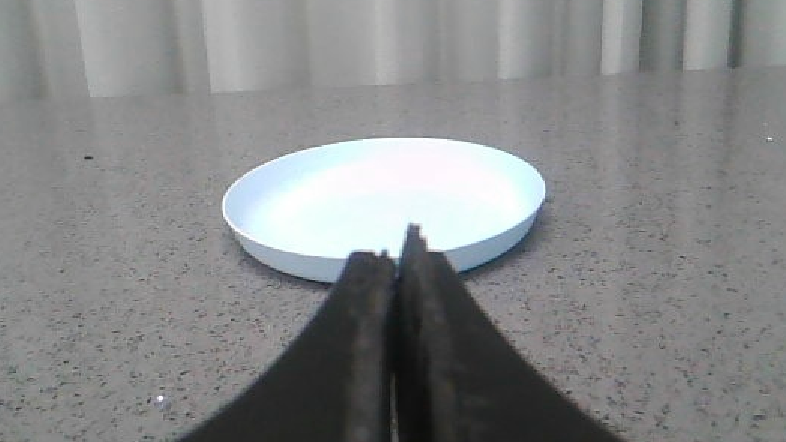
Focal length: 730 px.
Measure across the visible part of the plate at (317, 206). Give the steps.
Physical size ≈ 17.6 cm
Edges: (226, 220), (543, 194)
Apparent size = √((543 - 226)² + (220 - 194)²) = 318 px
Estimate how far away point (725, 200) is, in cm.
43.6
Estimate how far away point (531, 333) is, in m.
0.311
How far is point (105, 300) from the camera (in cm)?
35.5
